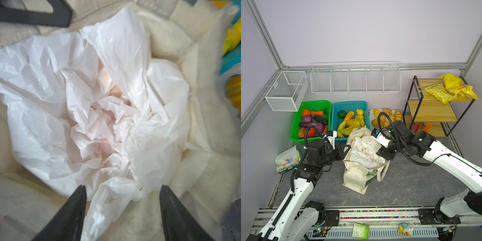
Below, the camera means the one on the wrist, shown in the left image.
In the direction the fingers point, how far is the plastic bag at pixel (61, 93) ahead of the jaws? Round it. 7cm
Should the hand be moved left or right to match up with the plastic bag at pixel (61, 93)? left
